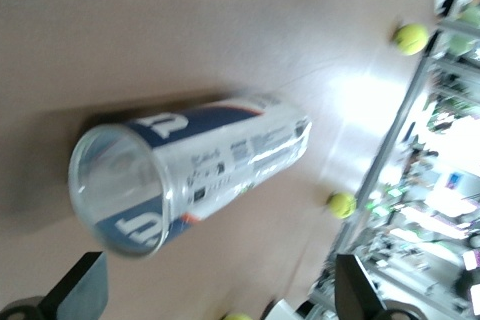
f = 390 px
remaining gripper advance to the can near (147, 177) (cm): 6
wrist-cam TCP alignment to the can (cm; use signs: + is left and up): (5, 3)
